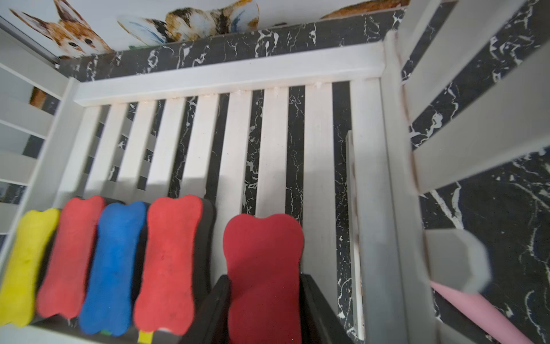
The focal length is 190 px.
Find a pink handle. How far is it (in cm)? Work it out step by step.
Position in the image: (474, 306)
Edge pixels: (474, 322), (489, 303)
Apparent span = √((489 - 474)² + (322 - 303)²) = 24 px
Actual span ≈ 2.2 cm
Depth = focal length × actual span / apparent span = 190 × 2.2 / 24 = 17.4 cm
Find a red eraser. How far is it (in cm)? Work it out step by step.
Position in the image: (262, 242)
Edge pixels: (229, 279), (299, 279)
Apparent span = 299 - 229 = 70 px
Actual span ≈ 3.1 cm
Depth = focal length × actual span / apparent span = 190 × 3.1 / 70 = 8.4 cm
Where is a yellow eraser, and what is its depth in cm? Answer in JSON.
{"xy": [43, 227], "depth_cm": 14.1}
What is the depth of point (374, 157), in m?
0.124
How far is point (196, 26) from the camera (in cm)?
39.6
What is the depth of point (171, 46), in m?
0.404
